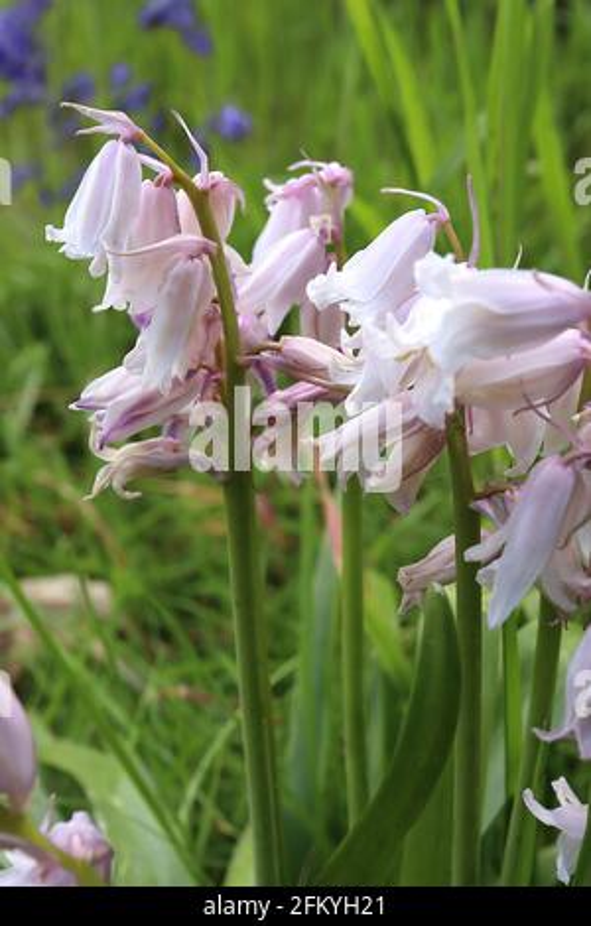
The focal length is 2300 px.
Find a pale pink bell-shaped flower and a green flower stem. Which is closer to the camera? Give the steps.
Pale pink bell-shaped flower: pixel (526, 536), depth ≈ 26.8 cm
Green flower stem: pixel (245, 574), depth ≈ 30.2 cm
Depths: 26.8 < 30.2
Closer to the camera: pale pink bell-shaped flower
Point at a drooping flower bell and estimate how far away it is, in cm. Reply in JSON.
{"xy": [103, 196], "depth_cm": 29.0}
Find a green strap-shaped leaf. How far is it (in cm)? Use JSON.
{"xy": [408, 759], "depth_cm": 29.6}
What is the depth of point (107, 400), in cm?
30.0
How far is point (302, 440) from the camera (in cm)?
29.6
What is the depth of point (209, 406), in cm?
29.2
